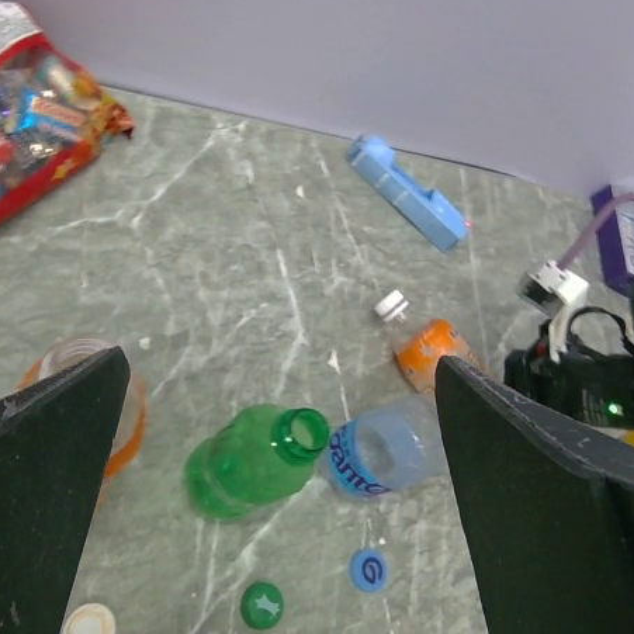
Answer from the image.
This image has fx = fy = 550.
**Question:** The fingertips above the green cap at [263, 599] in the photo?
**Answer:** Yes.

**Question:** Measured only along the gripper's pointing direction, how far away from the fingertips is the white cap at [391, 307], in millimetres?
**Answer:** Approximately 258 millimetres.

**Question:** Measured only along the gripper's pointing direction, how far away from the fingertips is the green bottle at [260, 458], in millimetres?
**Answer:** Approximately 47 millimetres.

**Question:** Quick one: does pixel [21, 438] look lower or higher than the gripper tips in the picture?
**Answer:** Pixel [21, 438] is lower in the picture.

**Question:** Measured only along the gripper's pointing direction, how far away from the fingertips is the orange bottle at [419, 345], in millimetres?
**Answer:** Approximately 209 millimetres.

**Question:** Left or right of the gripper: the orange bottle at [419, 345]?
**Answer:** Right!

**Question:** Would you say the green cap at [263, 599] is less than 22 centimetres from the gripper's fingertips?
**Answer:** no

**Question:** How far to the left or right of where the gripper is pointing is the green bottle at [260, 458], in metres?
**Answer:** That's 0.017 metres left.

